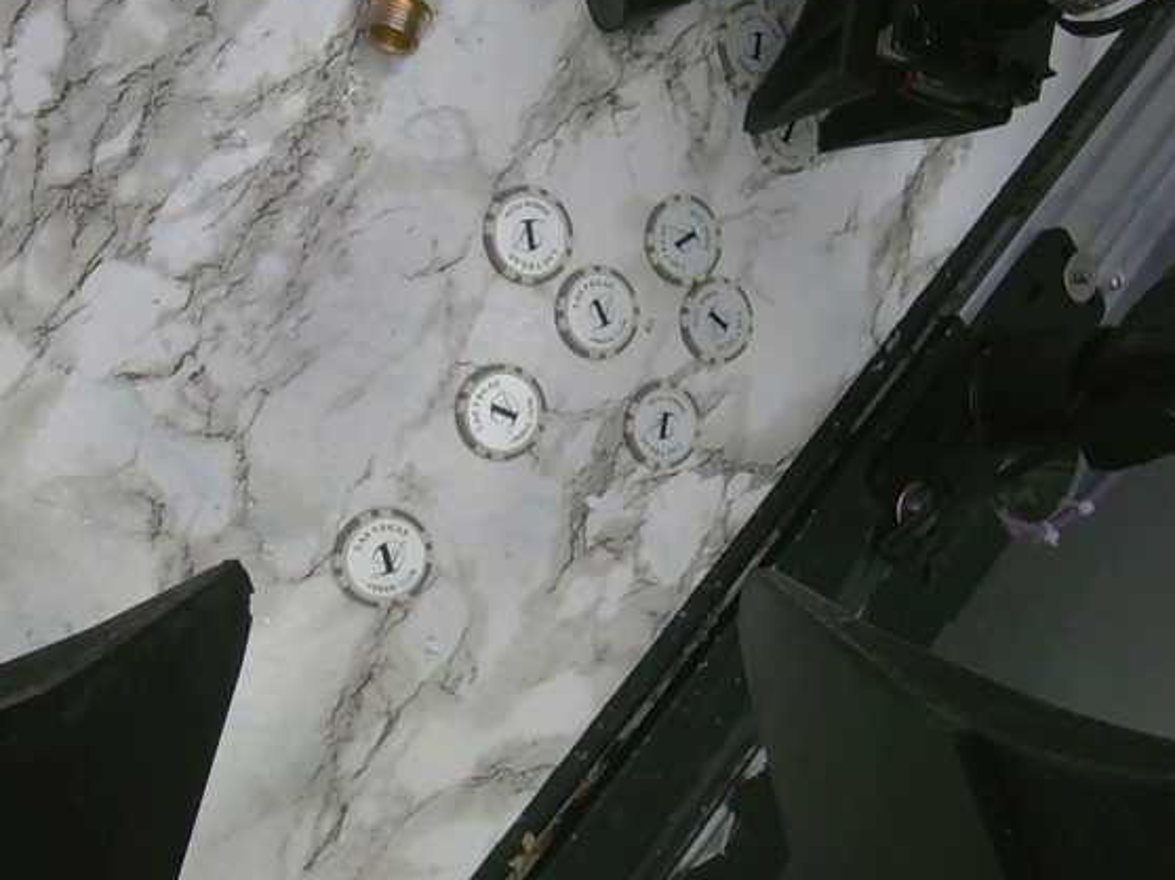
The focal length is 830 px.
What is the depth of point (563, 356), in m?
0.35
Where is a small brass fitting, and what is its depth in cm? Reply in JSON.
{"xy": [399, 11], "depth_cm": 28.9}
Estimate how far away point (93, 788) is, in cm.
9.8
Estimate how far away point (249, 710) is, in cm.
31.6
